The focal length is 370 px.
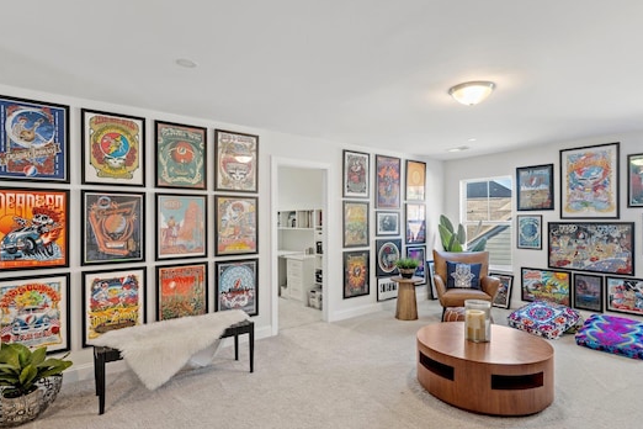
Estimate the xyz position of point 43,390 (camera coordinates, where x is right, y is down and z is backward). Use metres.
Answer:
(-1.90, 1.21, -2.58)

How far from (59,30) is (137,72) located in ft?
1.97

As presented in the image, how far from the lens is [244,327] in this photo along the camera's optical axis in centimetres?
337

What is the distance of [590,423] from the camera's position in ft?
7.79

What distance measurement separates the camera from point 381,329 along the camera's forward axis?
4.56 meters

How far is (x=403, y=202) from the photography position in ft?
19.3

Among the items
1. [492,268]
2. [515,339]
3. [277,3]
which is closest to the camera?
[277,3]

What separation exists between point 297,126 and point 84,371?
3.10 metres

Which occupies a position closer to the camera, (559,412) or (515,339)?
(559,412)

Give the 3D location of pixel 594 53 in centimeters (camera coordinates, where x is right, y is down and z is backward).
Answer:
(174, -102, -233)

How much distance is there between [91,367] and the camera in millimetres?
3248

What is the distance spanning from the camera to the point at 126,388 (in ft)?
9.86

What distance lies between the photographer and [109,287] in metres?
3.36

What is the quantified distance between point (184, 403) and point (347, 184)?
335 centimetres

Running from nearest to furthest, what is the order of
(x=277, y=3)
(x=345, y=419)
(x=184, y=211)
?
(x=277, y=3) < (x=345, y=419) < (x=184, y=211)

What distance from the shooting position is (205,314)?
3.65 m

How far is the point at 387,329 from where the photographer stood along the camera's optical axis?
455 centimetres

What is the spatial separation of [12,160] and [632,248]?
639 centimetres

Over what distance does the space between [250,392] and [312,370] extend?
0.63 metres

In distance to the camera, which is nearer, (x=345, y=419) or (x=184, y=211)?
(x=345, y=419)

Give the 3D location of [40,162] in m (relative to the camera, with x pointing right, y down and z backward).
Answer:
(-2.28, -0.42, -3.08)

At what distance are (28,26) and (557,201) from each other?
5.77m
